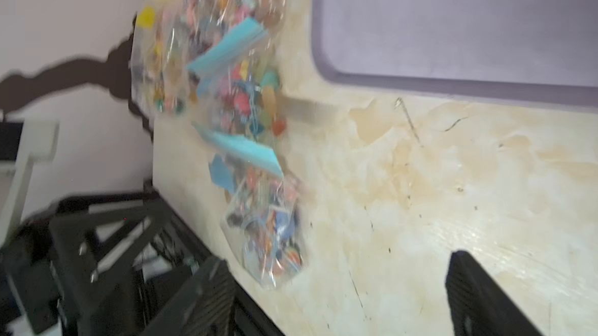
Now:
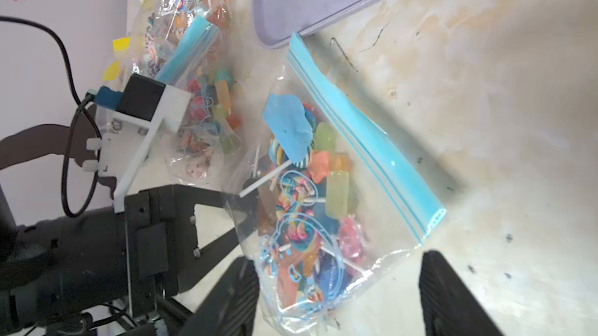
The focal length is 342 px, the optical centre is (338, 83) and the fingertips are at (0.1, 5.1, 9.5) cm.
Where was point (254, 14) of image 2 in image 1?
[311, 31]
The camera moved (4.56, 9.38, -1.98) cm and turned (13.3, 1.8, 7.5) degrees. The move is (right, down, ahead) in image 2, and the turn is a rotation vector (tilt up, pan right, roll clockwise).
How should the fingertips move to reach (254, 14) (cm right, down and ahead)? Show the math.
In image 1: (311, 31)
Lens distortion: small
Corrected for the turn = (311, 31) rotated by (-13.3, -1.8, -7.5) degrees = (299, 115)
Disparity in y = 115 - 14 = 101 px
Pixels from centre = 115 - 83 = 32 px
Depth = (focal length * move down - pixels from centre * move ahead) / disparity = (342 * 9.38 - 32 * (-1.98)) / 101 = (3207.96 - (-63.36)) / 101 = 3271.32 / 101 = 32.4 cm
Right of the camera ≈ -7.9 cm
Down from the camera ≈ -6.1 cm
Offset = (right, down, depth) - fingertips = (-7.9, -6.1, 32.4) - (0.1, 5.1, 9.5) = (-8.0, -11.2, 22.9) cm
Would closing now pinch that exact spot? no
